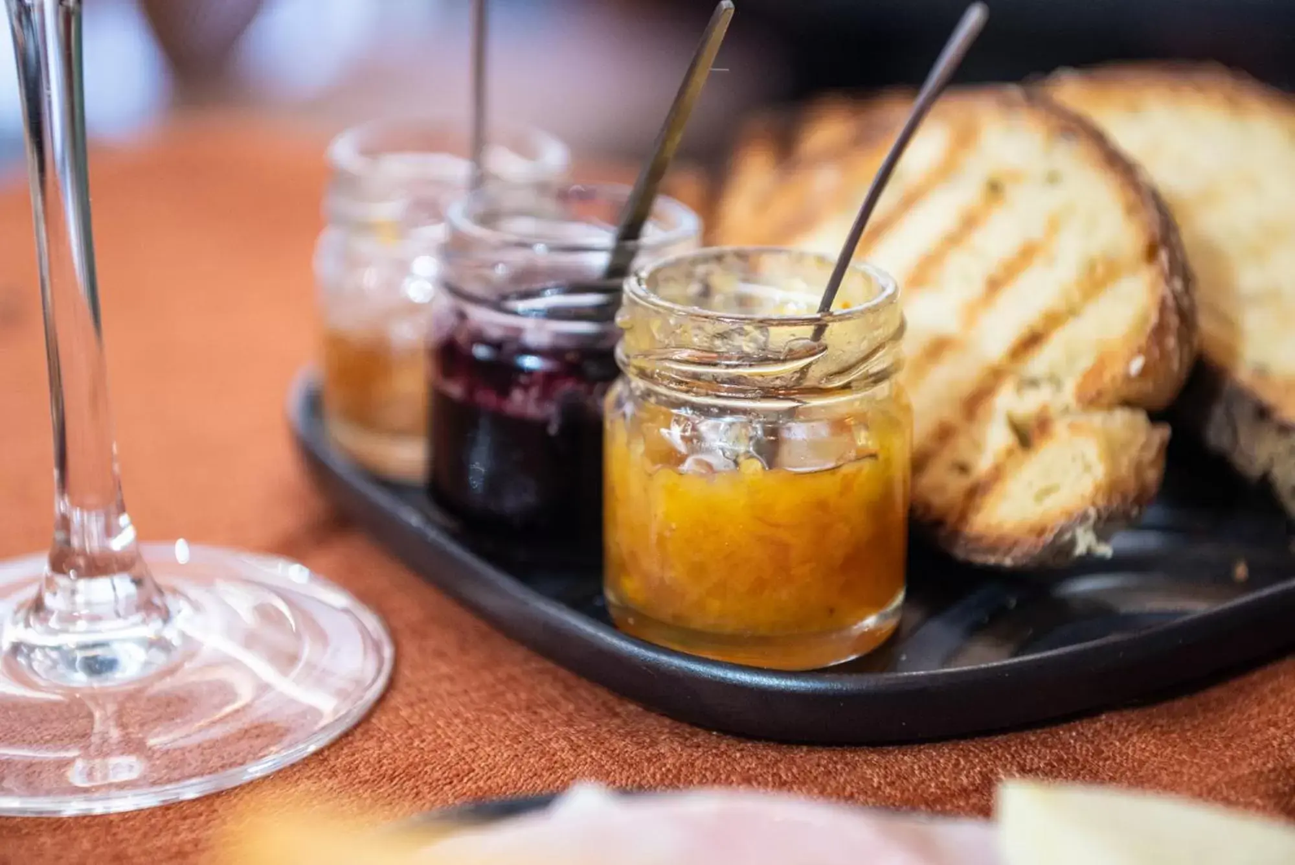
the small glass jar of orange marmalade @ column 759, row 461, width
Tell me briefly. 40 mm, roughly.
